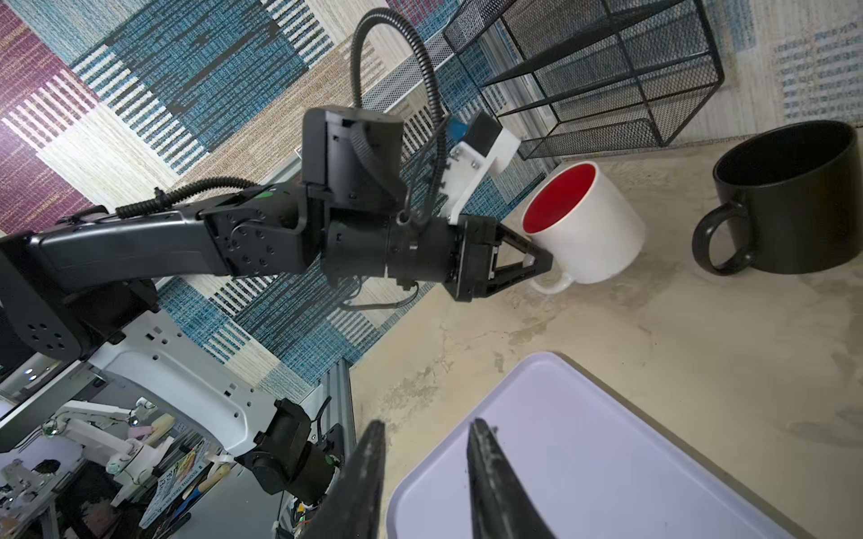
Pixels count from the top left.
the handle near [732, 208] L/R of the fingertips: right
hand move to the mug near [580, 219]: right by 134 mm, up by 3 mm, forward by 186 mm
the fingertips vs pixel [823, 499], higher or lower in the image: higher
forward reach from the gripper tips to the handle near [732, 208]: 195 mm
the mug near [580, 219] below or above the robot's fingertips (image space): above
